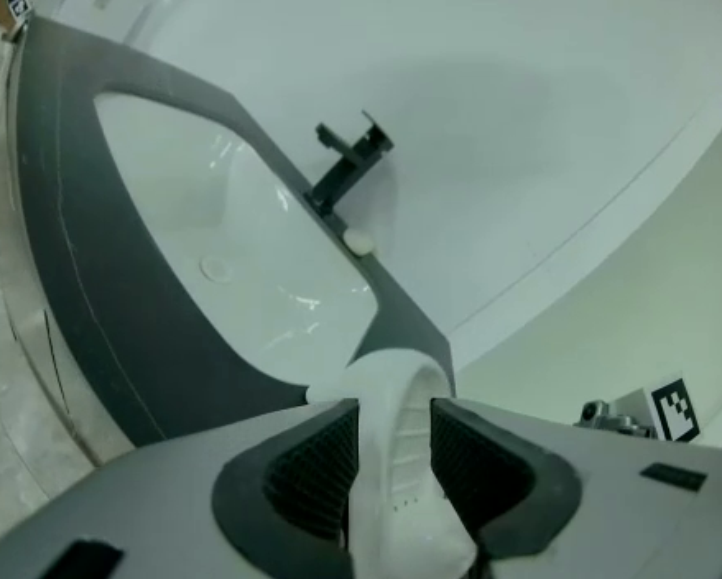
Question: What is the Euclidean distance between the spot at (x=604, y=240) and the spot at (x=257, y=227) (centimeters)? Answer in a sentence.
Answer: A string stretched from the spot at (x=604, y=240) to the spot at (x=257, y=227) would measure 68.9 centimeters.

Question: The spot at (x=257, y=227): less than 20 centimeters from camera? True or false?
Answer: False

Question: What depth does the camera see the spot at (x=356, y=124) at (centimeters)? Answer in a sentence.
Answer: The picture puts the spot at (x=356, y=124) at a depth of 43.7 centimeters.

Question: If I'm looking through this camera, how far away is the spot at (x=365, y=306) (centimeters)? Answer in a sentence.
Answer: The estimated depth of the spot at (x=365, y=306) from the camera is 37.0 centimeters.

Question: Please report the distance between the lens and the spot at (x=411, y=224). (in centimeters) Answer in a sentence.
Answer: The spot at (x=411, y=224) is at a depth of 46.9 centimeters.

